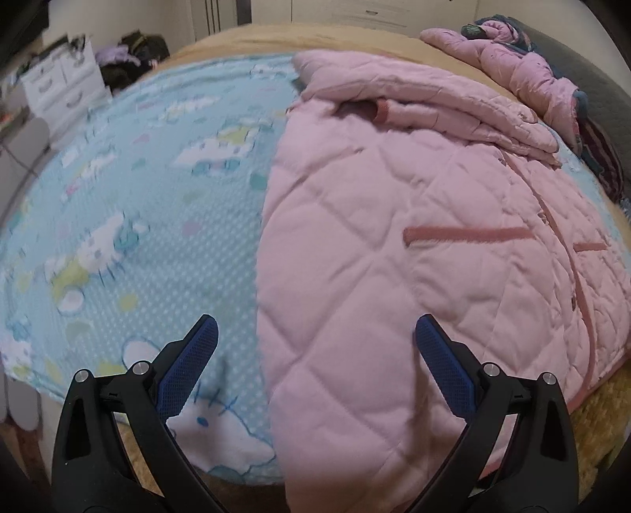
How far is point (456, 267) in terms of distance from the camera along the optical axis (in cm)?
12.9

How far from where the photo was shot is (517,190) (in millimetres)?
189

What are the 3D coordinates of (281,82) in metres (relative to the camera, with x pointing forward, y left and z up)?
(0.339, 0.057, 0.287)

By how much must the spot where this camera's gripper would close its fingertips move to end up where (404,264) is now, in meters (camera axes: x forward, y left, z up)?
(0.002, -0.051, 0.027)

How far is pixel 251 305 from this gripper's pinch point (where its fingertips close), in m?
0.041

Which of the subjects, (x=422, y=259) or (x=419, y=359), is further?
(x=422, y=259)

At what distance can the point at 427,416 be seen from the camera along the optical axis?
0.305 ft

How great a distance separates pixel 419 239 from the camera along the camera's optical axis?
140mm

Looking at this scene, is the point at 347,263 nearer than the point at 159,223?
Yes

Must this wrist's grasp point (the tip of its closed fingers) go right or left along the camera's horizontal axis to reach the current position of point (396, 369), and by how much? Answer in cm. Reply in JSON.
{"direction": "right", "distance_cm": 3.9}

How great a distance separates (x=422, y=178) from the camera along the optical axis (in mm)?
174

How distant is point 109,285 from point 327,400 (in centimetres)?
17.3

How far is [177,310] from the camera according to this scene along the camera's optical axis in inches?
5.31

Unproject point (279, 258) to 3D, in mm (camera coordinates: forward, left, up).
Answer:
(131, 20, -3)

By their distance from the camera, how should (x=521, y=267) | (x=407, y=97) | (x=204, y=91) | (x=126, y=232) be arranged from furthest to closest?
(x=204, y=91)
(x=407, y=97)
(x=126, y=232)
(x=521, y=267)

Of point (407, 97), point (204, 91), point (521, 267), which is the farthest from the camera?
point (204, 91)

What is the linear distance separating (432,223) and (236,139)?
0.695 feet

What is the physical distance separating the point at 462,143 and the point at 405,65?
0.487ft

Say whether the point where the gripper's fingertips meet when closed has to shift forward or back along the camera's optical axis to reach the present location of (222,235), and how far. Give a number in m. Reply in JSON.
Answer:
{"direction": "forward", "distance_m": 0.035}

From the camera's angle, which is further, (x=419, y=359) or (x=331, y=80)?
(x=331, y=80)

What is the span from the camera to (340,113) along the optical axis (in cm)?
23.1

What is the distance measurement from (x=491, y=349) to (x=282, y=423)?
121 mm

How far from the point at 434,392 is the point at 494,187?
194 millimetres

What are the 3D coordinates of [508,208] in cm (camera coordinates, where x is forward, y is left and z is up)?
(16.6, -17.4, 3.9)

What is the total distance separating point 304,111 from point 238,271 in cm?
17.9

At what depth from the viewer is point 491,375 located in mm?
58

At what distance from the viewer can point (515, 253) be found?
13.4 cm
